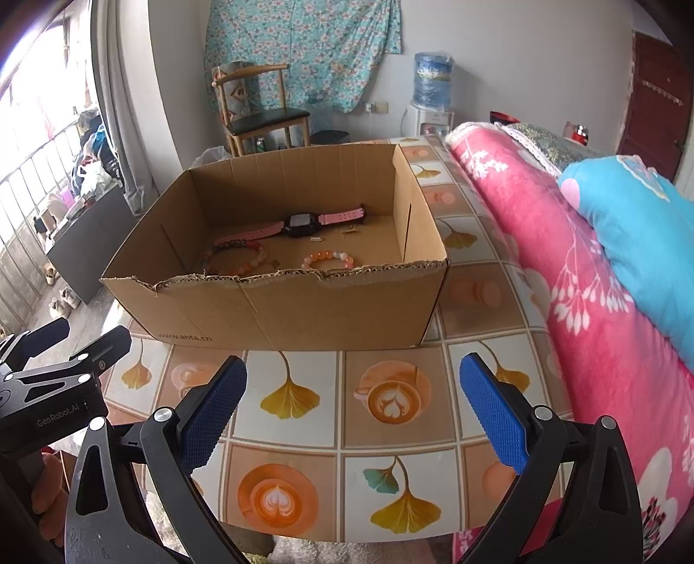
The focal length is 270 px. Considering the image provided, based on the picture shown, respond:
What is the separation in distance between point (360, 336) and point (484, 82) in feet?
6.831

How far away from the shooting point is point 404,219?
291 millimetres

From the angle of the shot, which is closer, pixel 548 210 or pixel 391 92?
pixel 548 210

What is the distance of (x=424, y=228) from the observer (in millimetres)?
205

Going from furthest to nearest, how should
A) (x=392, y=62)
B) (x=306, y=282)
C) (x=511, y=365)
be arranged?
1. (x=392, y=62)
2. (x=511, y=365)
3. (x=306, y=282)

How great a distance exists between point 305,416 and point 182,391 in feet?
0.439

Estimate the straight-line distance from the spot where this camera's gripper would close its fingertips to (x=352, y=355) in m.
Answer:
0.118

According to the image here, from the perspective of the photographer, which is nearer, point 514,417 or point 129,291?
point 514,417

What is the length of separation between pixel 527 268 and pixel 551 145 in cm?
39.6

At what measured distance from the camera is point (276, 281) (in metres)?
0.166

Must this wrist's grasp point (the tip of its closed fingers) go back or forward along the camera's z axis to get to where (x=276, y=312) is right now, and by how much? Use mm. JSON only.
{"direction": "forward", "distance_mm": 65}

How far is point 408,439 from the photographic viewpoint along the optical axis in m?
0.189

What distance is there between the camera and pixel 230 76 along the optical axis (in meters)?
1.002

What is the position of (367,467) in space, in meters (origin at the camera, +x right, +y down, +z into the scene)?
(0.010, 0.143, 0.175)

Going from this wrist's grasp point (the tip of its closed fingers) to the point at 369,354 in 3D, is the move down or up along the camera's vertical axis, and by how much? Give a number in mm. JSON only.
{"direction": "down", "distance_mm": 28}

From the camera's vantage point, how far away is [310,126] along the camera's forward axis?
1465 mm

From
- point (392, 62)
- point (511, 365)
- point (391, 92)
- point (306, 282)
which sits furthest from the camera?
point (391, 92)

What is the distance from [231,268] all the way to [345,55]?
1757 mm

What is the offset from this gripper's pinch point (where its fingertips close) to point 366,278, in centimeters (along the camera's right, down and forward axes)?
(0.6, -4.1, 3.7)

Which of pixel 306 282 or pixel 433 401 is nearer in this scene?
pixel 306 282

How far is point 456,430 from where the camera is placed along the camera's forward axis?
0.621 ft

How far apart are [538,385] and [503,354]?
50mm

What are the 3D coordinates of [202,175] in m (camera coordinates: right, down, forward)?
(-0.220, -0.159, 0.317)

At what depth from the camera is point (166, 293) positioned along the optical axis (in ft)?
0.568

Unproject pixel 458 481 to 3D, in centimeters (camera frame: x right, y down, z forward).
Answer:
(8.3, 15.7, 15.9)

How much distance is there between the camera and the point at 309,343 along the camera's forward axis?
23.4 centimetres

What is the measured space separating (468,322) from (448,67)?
5.534 feet
